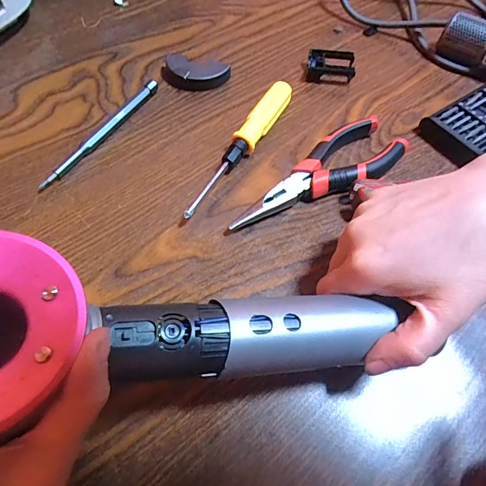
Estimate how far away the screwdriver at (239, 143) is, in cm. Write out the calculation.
Edges: (288, 84), (184, 219)
True size parallel to the image plane ≈ 13.6 cm
Size in the image = √((288 - 184)² + (219 - 84)²) = 170 px
Focal length ≈ 380 px
Depth = focal length × true size / size in the image = 380 × 13.6 / 170 = 30.4 cm
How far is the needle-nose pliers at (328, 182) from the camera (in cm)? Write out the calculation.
Edges: (232, 223), (402, 156)
True size parallel to the image plane ≈ 14.0 cm
Size in the image = √((402 - 232)² + (223 - 156)²) = 183 px
Depth = focal length × true size / size in the image = 380 × 14.0 / 183 = 29.1 cm
